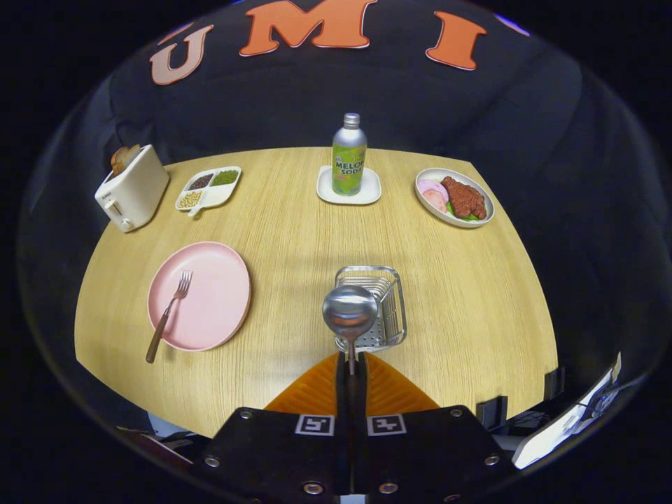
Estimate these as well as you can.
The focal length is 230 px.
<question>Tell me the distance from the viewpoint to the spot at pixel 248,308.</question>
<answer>The camera is 31.6 cm from the spot at pixel 248,308.</answer>
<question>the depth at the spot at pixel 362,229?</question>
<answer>Estimated at 41.4 cm.</answer>
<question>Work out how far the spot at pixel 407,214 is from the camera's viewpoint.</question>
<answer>I'd say 44.0 cm.</answer>
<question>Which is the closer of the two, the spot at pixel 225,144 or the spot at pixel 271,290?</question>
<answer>The spot at pixel 271,290 is nearer the lens.</answer>
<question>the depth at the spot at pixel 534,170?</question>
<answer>Close to 51.6 cm.</answer>
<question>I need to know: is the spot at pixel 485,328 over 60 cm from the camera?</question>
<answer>no</answer>
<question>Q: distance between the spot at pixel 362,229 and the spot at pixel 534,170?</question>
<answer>It's about 69.9 cm.</answer>
